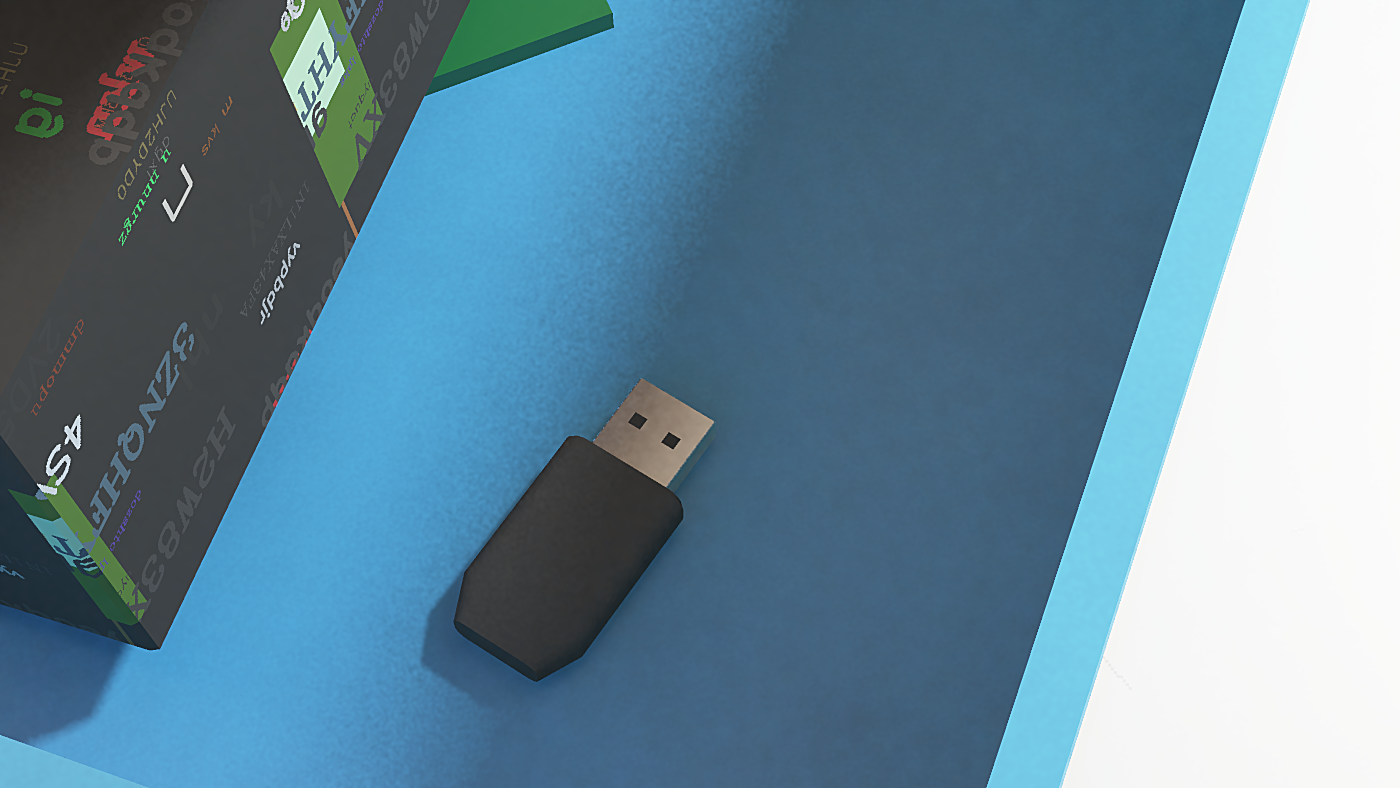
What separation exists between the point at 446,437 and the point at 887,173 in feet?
0.237

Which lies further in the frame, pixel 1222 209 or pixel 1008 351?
pixel 1008 351

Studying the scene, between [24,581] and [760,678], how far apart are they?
0.303 ft

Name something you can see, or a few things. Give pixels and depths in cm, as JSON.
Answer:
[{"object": "USB stick", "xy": [582, 535], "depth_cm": 34.8}]

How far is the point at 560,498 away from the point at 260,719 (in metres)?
0.047

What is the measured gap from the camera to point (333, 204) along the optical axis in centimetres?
35.6

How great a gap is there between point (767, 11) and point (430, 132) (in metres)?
0.052

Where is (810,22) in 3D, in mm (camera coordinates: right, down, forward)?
(16, -53, 391)

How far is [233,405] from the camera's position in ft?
1.123

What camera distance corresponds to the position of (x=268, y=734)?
0.345m

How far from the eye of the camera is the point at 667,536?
352 millimetres

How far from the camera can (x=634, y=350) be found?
14.50 inches

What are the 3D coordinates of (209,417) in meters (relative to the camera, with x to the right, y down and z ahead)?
(-0.061, 0.003, 0.337)

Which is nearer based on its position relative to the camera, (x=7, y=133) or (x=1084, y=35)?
(x=7, y=133)

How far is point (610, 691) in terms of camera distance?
34.7cm

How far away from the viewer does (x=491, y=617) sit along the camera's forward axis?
0.344 m

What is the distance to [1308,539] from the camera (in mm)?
358

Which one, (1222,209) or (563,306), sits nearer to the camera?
(1222,209)
